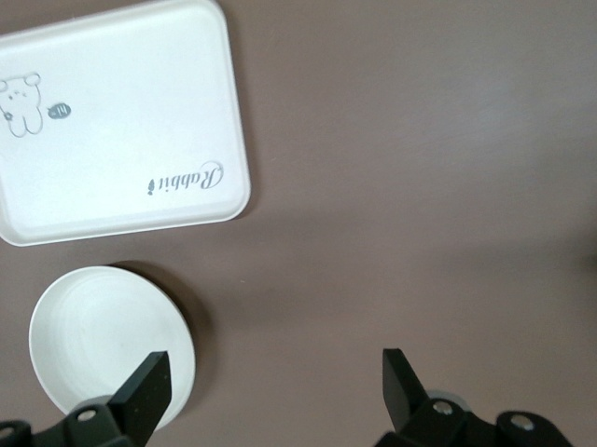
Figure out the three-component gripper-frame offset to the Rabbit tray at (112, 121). left: 18.6 cm, up: 14.3 cm, forward: 23.4 cm
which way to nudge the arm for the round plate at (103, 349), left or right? left
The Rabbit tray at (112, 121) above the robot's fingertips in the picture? yes
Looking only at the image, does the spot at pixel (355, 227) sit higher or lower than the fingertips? higher
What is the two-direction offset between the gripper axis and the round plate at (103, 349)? left: 22.1 cm, down: 11.7 cm
